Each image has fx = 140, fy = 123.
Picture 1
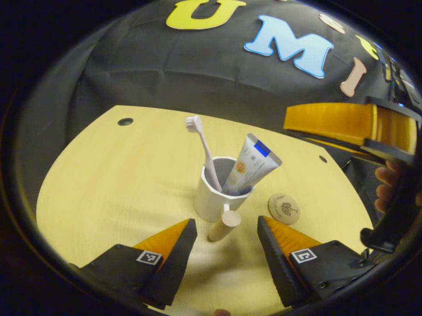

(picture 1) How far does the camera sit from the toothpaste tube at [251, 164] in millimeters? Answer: 130 millimetres.
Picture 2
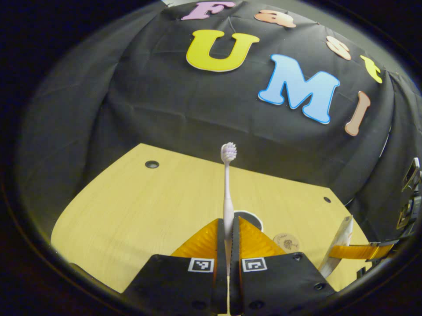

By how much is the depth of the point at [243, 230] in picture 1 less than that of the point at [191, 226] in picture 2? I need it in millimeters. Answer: 99 millimetres.
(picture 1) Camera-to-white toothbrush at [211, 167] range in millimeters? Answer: 171 millimetres.
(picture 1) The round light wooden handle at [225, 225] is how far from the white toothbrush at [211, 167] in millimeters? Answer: 79 millimetres.
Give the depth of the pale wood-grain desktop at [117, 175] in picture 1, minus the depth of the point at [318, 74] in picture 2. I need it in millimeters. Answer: -133 millimetres.
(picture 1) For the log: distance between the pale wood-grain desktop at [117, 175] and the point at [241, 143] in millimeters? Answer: 361 millimetres.
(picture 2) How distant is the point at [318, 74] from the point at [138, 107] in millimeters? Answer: 853 millimetres.
